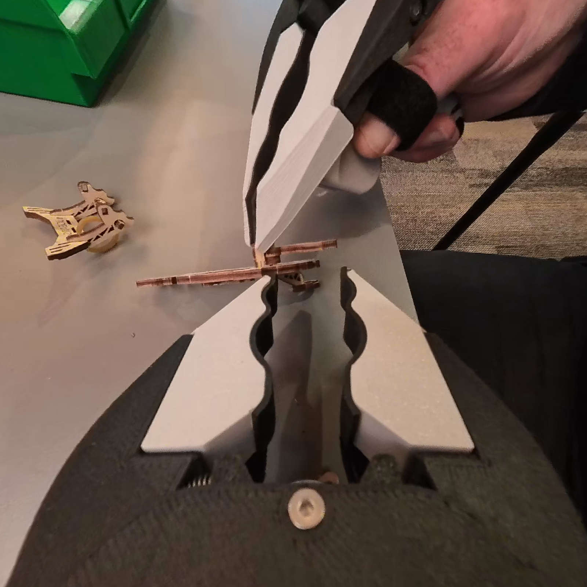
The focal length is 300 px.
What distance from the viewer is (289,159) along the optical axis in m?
0.120

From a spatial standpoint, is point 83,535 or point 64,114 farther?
point 64,114

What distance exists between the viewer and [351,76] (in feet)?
0.339

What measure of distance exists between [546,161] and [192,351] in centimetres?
178.7

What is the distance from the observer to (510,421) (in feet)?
0.208

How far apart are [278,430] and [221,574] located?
0.110m

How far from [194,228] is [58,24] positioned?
0.416 ft

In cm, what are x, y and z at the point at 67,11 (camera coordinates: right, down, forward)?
(-13.4, -16.7, 19.1)

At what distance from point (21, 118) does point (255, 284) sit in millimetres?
233

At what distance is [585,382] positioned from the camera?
175mm

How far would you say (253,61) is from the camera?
272 millimetres

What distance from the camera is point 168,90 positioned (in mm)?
247

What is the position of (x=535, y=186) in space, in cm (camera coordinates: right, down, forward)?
(102.9, -44.7, 122.1)

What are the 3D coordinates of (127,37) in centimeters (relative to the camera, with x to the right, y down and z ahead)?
(-13.5, -20.8, 25.9)

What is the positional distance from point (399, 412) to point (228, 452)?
40mm

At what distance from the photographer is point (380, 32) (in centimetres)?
9.8

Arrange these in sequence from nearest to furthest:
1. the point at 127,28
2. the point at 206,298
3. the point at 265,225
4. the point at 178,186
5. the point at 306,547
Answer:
the point at 306,547 → the point at 265,225 → the point at 206,298 → the point at 178,186 → the point at 127,28

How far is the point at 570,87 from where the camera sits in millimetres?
152

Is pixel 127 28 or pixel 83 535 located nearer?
pixel 83 535

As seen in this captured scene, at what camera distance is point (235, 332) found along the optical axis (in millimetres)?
94

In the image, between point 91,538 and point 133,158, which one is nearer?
point 91,538

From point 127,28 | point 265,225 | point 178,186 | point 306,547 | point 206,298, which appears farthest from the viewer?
point 127,28

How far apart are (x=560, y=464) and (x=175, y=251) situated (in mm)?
259
